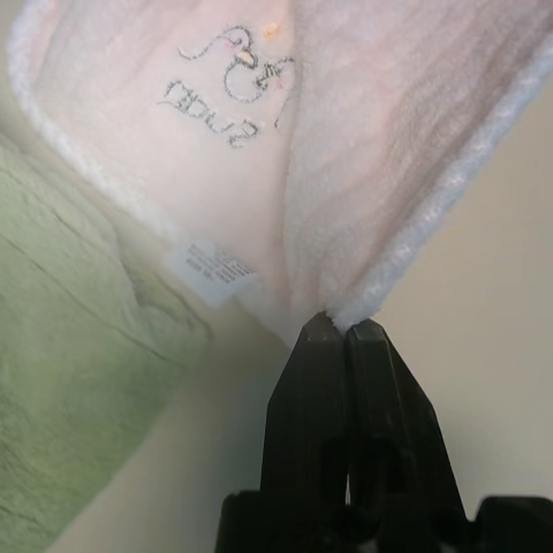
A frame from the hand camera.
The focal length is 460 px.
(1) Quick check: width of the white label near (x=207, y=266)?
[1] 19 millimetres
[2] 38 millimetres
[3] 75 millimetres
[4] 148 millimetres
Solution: 1
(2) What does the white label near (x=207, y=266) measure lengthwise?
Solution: 27 millimetres
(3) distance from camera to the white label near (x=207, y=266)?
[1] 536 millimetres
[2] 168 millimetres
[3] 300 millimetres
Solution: 2
